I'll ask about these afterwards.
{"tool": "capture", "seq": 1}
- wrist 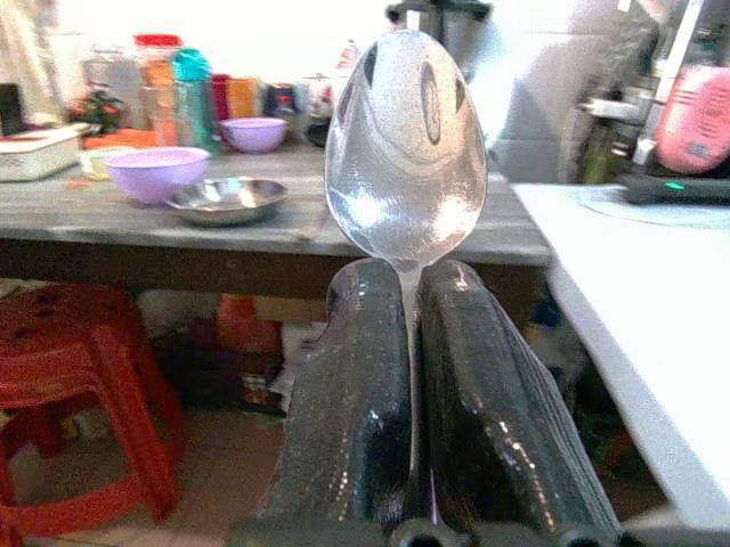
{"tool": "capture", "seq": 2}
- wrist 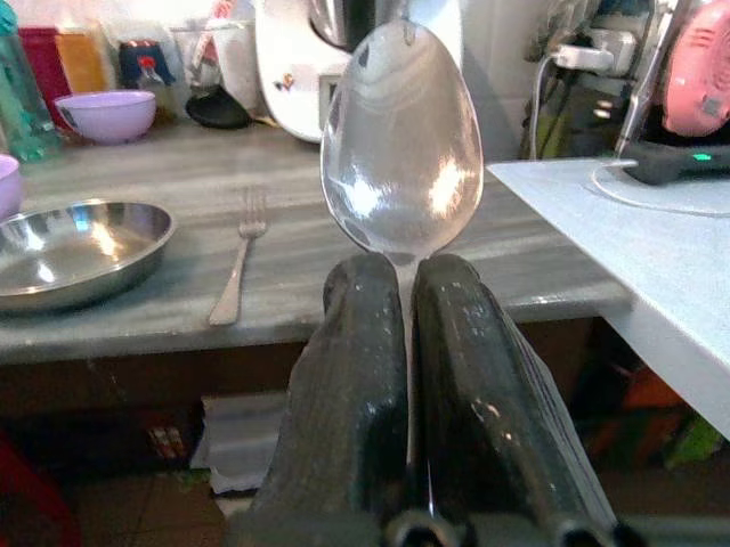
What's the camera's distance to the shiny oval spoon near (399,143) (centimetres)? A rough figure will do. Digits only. 12
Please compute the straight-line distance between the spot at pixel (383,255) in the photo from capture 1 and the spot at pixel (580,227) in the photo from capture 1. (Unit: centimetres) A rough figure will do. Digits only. 52
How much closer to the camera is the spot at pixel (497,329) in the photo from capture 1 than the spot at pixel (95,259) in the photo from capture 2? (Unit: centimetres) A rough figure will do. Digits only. 28
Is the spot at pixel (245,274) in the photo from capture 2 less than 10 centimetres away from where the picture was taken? no
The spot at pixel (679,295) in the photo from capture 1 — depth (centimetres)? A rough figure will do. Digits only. 39
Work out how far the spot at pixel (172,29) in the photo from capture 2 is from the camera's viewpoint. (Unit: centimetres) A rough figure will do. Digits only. 77
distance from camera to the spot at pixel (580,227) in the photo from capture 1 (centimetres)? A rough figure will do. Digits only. 56
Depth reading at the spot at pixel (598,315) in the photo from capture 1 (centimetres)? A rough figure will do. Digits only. 38
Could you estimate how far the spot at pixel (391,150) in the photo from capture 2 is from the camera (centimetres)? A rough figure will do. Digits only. 12
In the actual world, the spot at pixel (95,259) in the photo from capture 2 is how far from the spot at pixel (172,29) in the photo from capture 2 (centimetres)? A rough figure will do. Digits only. 59
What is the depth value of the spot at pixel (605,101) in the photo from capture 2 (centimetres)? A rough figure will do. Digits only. 60
